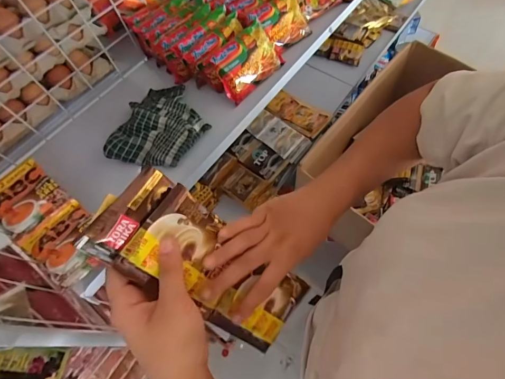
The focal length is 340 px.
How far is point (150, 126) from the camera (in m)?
0.588
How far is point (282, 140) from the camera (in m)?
0.966
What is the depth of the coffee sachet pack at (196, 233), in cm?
34.5
